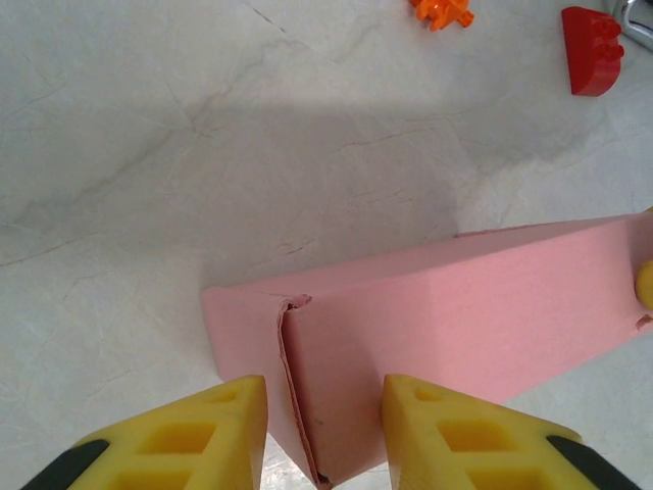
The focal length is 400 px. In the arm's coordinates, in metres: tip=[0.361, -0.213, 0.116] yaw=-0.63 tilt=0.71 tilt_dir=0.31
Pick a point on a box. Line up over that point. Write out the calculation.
Box: at (460, 306)
Spot straight below the gripper: (324, 398)
Offset right in the picture ≈ 0.039 m
Offset up in the picture ≈ 0.020 m
Picture right, in the arm's axes = (cos(yaw), sin(yaw)) = (cos(-0.63), sin(-0.63)) = (0.808, -0.589)
Picture up, in the arm's axes = (-sin(yaw), cos(yaw)) = (0.589, 0.808)
Move = offset right * picture right + offset up * picture up = 0.039 * (0.808, -0.589) + 0.020 * (0.589, 0.808) = (0.043, -0.007) m
Goal = tip + move = (0.361, -0.213) + (0.043, -0.007) = (0.404, -0.220) m
Length of the move = sqrt(0.043^2 + (-0.007)^2) = 0.044 m
Lined up before moving (within 0.02 m)? 0.044 >= 0.02, so no
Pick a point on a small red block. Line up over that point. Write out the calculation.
Small red block: at (592, 50)
Spot straight below the gripper: (324, 398)
Offset right in the picture ≈ 0.248 m
Offset up in the picture ≈ 0.189 m
Picture right, in the arm's axes = (cos(yaw), sin(yaw)) = (cos(-0.63), sin(-0.63)) = (0.808, -0.589)
Picture up, in the arm's axes = (-sin(yaw), cos(yaw)) = (0.589, 0.808)
Move = offset right * picture right + offset up * picture up = 0.248 * (0.808, -0.589) + 0.189 * (0.589, 0.808) = (0.312, 0.007) m
Goal = tip + move = (0.361, -0.213) + (0.312, 0.007) = (0.673, -0.206) m
Length of the move = sqrt(0.312^2 + 0.007^2) = 0.312 m
Lined up before moving (within 0.02 m)? 0.312 >= 0.02, so no
